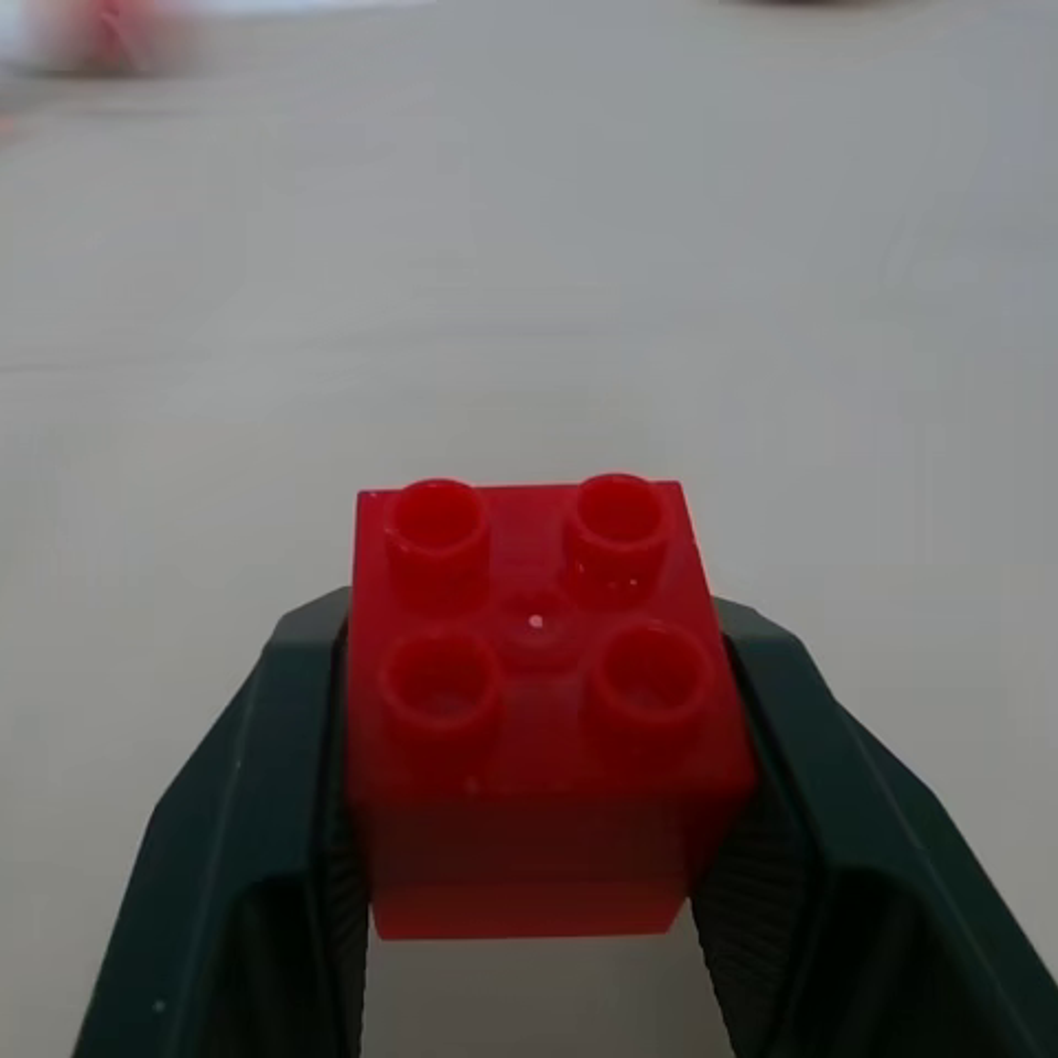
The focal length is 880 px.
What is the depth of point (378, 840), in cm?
6.7
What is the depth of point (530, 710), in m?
0.066
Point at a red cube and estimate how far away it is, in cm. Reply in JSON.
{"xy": [552, 761], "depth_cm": 6.4}
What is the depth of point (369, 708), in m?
0.068
